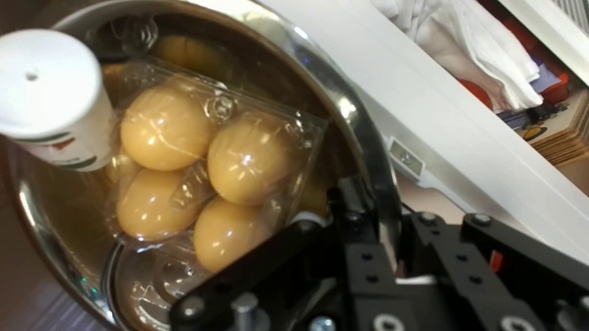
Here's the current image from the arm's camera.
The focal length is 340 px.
Looking at this photo, what's the depth of the spot at pixel [530, 36]? [inches] Just the number.

13.5

Would you say the spot at pixel [571, 266] sits under 10 in away from the camera?

Yes.

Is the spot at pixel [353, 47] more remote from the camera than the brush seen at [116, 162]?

Not visible.

Find the bowl. Give the pixel, then the depth in inches.

[347, 111], 5.5 in

